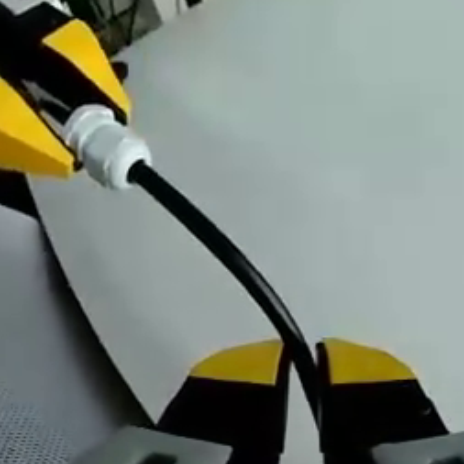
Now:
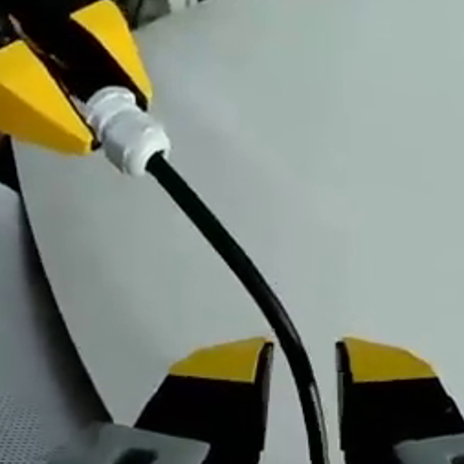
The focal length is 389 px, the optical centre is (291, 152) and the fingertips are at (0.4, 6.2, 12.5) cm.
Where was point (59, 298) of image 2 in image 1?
[89, 314]
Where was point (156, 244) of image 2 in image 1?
[174, 249]
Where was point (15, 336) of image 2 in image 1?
[49, 354]
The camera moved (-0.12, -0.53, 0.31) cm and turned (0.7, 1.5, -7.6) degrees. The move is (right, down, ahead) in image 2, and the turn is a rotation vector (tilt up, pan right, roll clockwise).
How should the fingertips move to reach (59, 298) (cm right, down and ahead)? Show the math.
In image 1: (89, 314)
Lens distortion: too large to triangulate
Depth by eye ~ 24.4 cm
Right of the camera ~ -17.7 cm
Down from the camera ~ 11.2 cm
Offset = (right, down, depth) - fingertips = (-17.7, 11.2, 24.4) - (0.4, 6.2, 12.5) = (-18.1, 5.0, 11.9) cm
Would the fingertips close on that exact spot? no
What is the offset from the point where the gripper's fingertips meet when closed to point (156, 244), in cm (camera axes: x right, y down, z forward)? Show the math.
In image 1: (174, 249)
Lens distortion: too large to triangulate
Depth by eye ~ 27.6 cm
Right of the camera ~ -10.1 cm
Down from the camera ~ 7.0 cm
Offset = (right, down, depth) - fingertips = (-10.1, 7.0, 27.6) - (0.4, 6.2, 12.5) = (-10.5, 0.8, 15.1) cm
Would the fingertips close on that exact spot? no
